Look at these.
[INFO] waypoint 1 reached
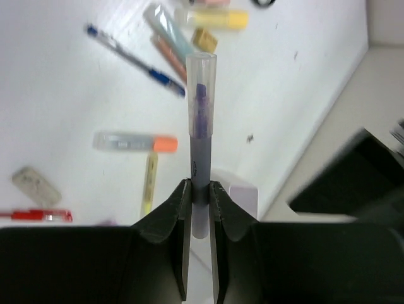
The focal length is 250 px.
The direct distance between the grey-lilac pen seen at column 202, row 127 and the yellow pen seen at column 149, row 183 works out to 27.8 centimetres.
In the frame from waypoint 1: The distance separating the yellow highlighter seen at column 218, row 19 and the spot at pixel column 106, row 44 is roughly 15.8 centimetres.
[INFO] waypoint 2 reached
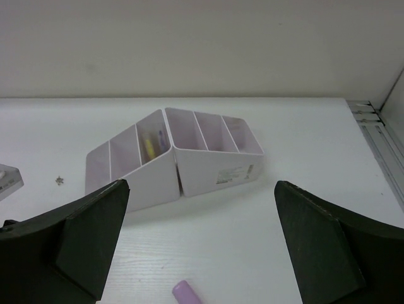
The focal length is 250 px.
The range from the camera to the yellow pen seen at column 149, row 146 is 42.1 centimetres.
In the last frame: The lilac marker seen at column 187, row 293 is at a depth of 32.7 centimetres.
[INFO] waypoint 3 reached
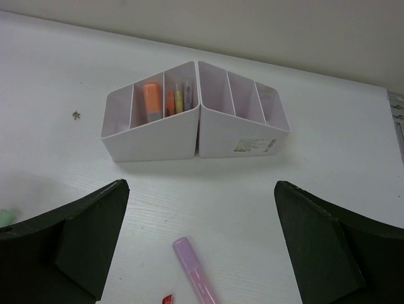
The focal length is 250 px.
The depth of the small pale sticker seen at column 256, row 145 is 40.9 centimetres.
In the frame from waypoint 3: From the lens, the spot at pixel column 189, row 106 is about 40.7 centimetres away.
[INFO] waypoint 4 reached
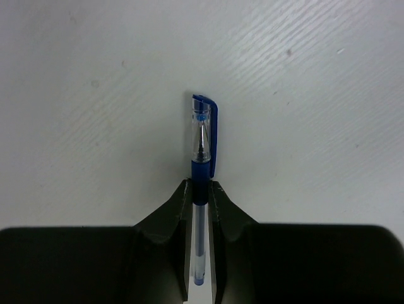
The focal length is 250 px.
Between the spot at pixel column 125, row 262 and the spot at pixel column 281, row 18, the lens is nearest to the spot at pixel column 125, row 262.
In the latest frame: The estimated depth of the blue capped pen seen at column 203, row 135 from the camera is 12.8 centimetres.
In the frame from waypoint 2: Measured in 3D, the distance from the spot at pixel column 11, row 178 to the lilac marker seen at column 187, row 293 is 26.0 centimetres.
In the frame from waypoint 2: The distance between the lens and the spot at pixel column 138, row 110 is 60.3 centimetres.
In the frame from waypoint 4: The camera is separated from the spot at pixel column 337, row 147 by 14.5 centimetres.
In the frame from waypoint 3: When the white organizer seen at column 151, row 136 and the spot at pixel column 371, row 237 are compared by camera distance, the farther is the white organizer seen at column 151, row 136.
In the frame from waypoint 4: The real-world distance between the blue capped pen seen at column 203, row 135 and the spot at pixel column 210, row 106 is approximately 1.5 centimetres.
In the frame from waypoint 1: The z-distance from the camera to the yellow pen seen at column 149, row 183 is 37.7 centimetres.
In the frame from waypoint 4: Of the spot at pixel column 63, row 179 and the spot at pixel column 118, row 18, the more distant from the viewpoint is the spot at pixel column 63, row 179.
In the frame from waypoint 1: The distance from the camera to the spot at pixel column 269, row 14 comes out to 42.1 centimetres.
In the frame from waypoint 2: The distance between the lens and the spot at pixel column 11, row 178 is 28.6 centimetres.
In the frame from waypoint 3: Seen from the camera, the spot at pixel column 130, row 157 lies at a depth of 41.0 centimetres.
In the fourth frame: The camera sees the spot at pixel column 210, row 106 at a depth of 12.4 centimetres.
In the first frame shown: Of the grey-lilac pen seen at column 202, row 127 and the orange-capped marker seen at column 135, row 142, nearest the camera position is the grey-lilac pen.
